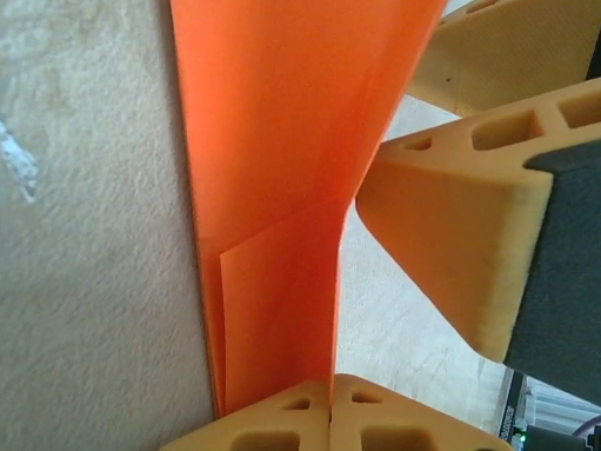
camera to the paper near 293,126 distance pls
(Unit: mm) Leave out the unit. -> 80
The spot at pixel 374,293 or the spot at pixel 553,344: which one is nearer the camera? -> spot at pixel 553,344
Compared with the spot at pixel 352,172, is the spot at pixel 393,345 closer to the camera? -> No.
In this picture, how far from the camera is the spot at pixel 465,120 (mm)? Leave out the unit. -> 77
